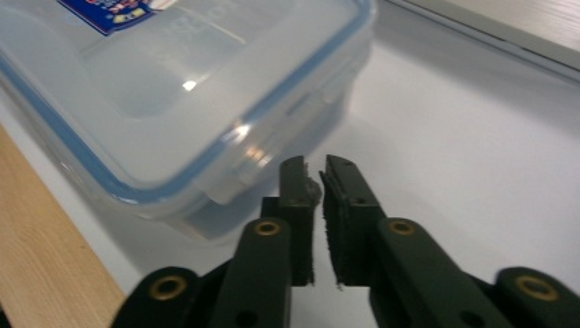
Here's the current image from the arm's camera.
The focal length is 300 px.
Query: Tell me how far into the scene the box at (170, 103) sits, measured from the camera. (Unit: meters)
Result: 0.099 meters
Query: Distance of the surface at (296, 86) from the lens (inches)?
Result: 3.9 inches
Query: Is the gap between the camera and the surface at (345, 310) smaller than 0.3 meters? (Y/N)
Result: Y
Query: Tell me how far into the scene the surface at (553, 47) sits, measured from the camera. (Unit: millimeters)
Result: 171 millimeters
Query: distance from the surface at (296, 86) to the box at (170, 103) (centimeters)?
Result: 4.2 centimeters
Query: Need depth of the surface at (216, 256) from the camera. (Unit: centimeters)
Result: 14.4 centimeters
